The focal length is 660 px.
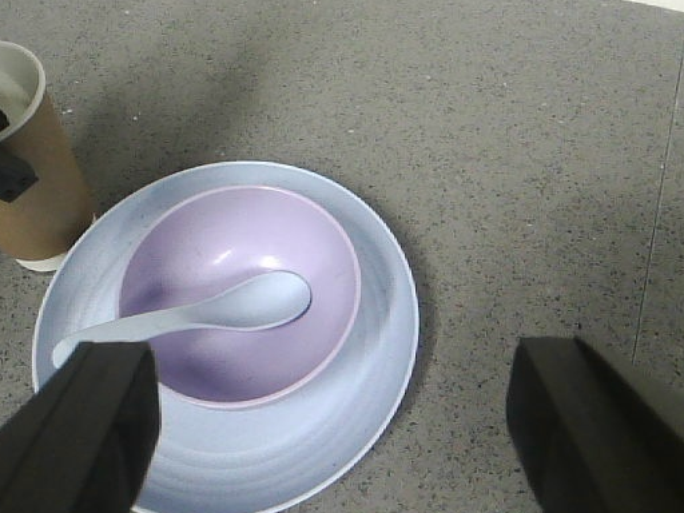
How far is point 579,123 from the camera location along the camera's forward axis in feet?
1.614

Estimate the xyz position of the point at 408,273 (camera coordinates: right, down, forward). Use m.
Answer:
(0.040, 0.010, 0.402)

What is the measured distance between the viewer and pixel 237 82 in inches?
20.63

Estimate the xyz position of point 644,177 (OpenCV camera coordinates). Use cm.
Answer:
(21.1, -5.6, 46.7)

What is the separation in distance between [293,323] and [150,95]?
23.5 cm

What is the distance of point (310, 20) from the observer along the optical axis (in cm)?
55.8

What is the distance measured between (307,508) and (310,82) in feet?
1.030

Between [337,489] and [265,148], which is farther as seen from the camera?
[265,148]

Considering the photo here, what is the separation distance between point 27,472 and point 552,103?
0.487 metres

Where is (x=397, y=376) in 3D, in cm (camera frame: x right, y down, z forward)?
(3.1, 6.6, 37.6)

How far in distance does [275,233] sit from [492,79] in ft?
0.747

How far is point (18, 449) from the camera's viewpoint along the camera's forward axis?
0.273 feet

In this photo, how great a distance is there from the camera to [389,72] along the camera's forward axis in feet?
1.718

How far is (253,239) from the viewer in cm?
41.7

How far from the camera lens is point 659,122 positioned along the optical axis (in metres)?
0.491

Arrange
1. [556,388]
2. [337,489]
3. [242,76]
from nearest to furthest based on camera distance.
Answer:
1. [556,388]
2. [337,489]
3. [242,76]

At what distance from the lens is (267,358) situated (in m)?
0.400

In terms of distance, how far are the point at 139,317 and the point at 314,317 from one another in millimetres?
104

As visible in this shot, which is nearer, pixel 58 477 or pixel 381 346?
pixel 58 477

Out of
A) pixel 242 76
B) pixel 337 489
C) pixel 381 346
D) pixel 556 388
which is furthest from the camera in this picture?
pixel 242 76

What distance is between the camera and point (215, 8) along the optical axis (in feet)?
1.868

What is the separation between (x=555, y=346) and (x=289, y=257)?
1.035 feet

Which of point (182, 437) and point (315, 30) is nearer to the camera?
point (182, 437)
